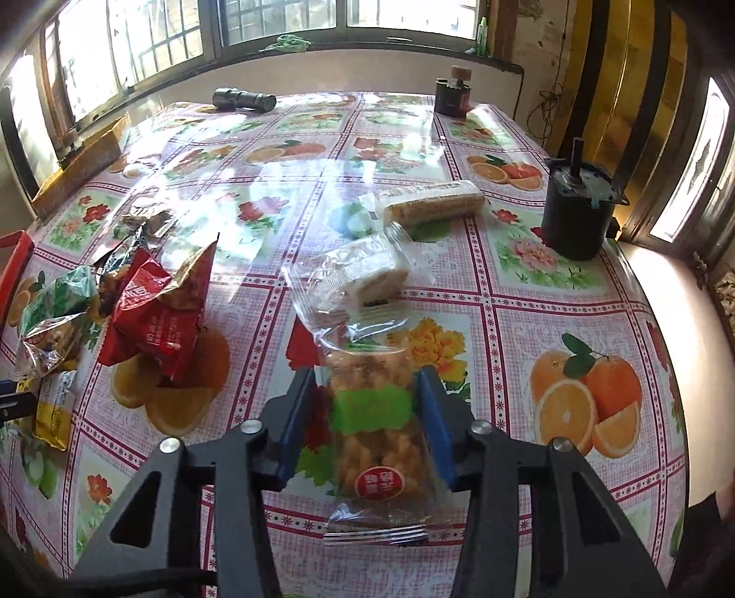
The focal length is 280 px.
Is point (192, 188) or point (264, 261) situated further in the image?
point (192, 188)

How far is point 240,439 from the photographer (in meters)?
0.067

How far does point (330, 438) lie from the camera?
4.34 inches

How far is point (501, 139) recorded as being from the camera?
31.0 centimetres

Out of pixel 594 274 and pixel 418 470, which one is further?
pixel 594 274

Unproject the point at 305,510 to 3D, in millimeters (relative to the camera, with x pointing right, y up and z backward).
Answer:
(-24, -85, -91)

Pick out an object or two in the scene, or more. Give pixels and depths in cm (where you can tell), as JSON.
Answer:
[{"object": "black cylinder", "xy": [576, 207], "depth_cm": 14.3}, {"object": "long pale roll", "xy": [432, 202], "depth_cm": 18.2}, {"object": "clear-wrapped white cake", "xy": [353, 272]}]

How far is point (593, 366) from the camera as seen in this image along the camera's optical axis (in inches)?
4.87

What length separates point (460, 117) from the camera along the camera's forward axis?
368 millimetres

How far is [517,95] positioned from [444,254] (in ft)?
4.152

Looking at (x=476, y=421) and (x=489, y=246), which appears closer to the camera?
(x=476, y=421)

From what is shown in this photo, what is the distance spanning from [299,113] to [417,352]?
417 mm

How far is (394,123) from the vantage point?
326 mm

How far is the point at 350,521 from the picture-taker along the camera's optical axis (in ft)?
0.278

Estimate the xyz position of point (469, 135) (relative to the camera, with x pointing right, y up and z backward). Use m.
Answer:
(0.142, 0.227, -0.316)

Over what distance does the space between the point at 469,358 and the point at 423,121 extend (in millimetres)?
356

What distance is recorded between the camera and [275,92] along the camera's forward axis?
89.4cm

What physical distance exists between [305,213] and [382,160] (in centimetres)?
10.9
